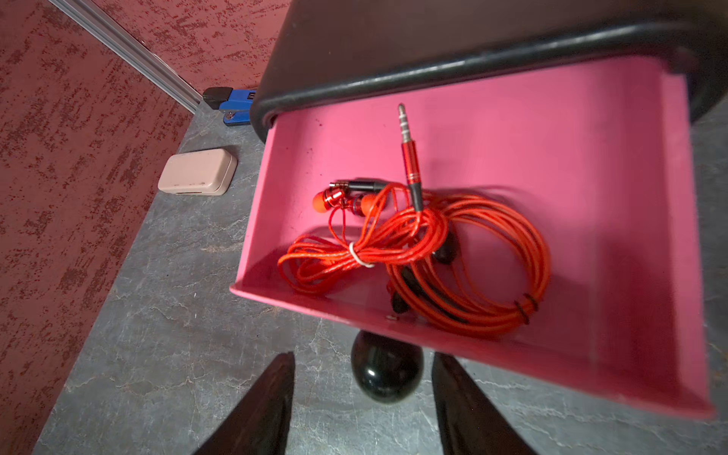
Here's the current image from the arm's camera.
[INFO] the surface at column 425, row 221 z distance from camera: 11.3 cm
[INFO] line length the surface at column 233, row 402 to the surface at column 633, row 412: 35.0 cm
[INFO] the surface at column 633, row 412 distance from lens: 16.7 cm
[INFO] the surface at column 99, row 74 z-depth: 48.3 cm
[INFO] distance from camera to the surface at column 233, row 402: 28.8 cm
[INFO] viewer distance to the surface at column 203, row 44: 47.5 cm
